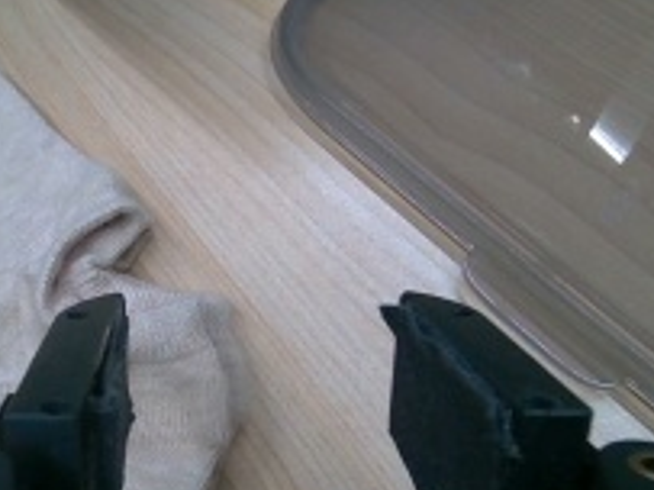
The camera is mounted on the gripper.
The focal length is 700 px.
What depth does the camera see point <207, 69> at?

21.3 centimetres

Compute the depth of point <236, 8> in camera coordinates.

22.5 centimetres

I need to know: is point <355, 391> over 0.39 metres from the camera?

Nope

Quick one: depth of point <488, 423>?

7.3 centimetres

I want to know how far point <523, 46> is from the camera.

21.5 centimetres

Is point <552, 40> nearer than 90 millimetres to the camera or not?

Nope

